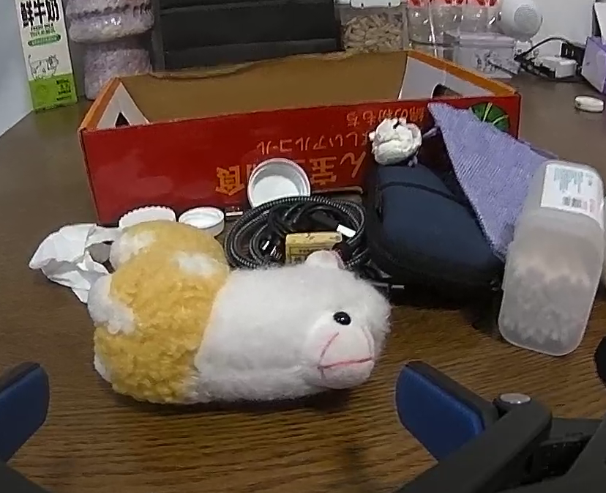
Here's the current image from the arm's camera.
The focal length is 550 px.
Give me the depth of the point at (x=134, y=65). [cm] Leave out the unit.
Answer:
76.8
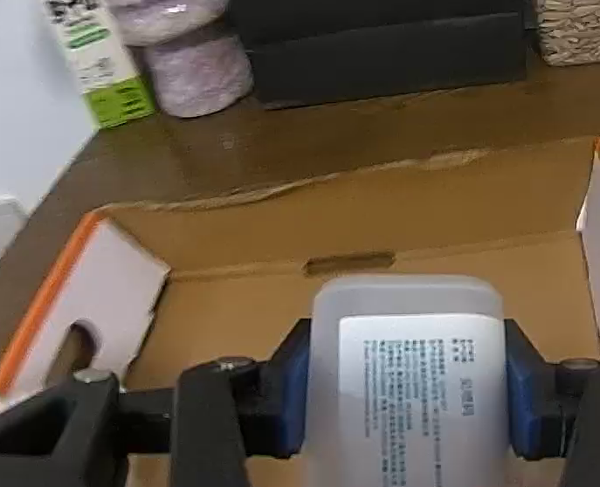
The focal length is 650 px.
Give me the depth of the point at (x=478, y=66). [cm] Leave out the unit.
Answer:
53.9
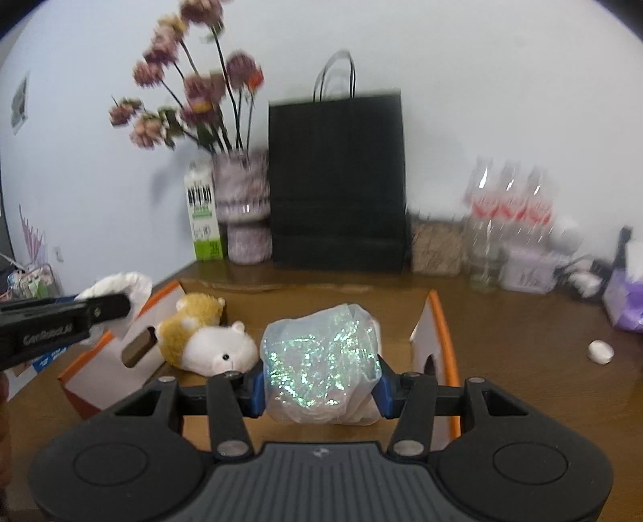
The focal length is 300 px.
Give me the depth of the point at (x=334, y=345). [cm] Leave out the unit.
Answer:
12.3
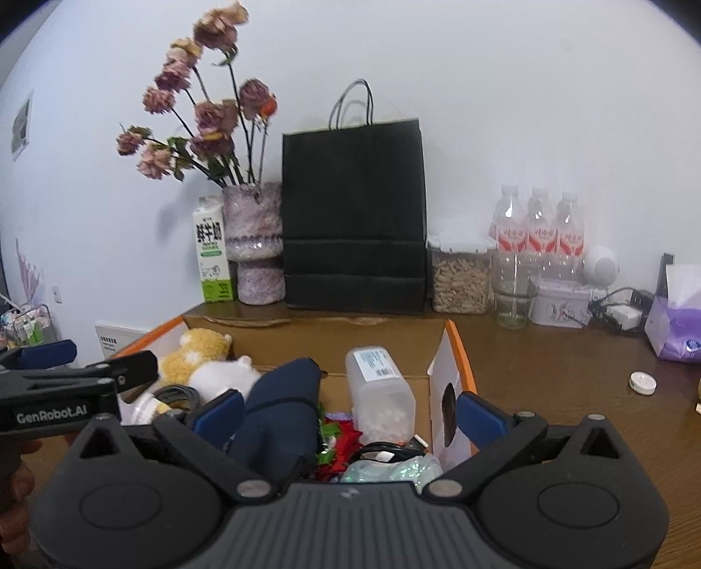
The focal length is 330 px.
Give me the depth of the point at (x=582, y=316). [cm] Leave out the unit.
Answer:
44.9
